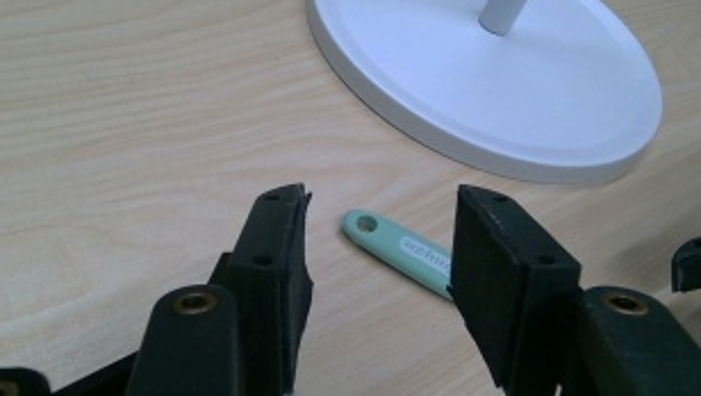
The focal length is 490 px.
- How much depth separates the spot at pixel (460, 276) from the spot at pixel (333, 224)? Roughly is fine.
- 8cm
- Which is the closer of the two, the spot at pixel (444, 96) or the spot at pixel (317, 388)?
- The spot at pixel (317, 388)
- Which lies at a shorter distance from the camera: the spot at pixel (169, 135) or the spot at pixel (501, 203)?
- The spot at pixel (501, 203)
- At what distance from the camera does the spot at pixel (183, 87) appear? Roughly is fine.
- 21cm
